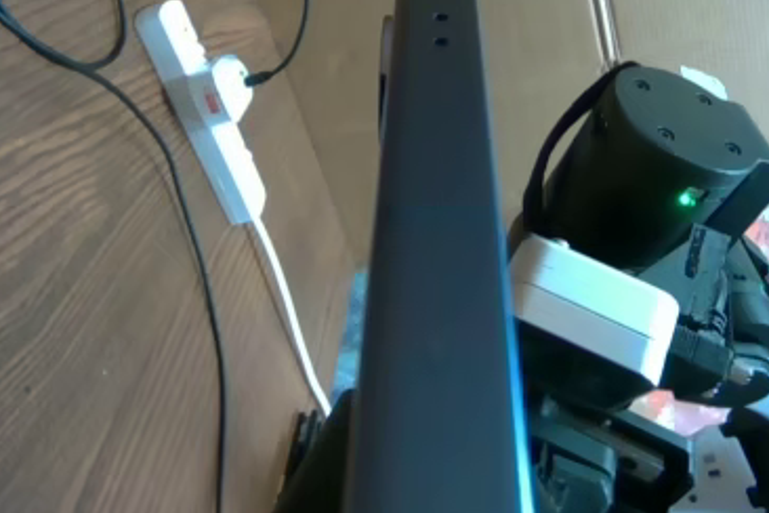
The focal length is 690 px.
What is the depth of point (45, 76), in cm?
41.7
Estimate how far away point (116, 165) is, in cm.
47.2
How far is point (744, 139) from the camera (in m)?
0.239
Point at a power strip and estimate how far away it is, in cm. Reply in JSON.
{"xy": [209, 93], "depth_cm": 56.6}
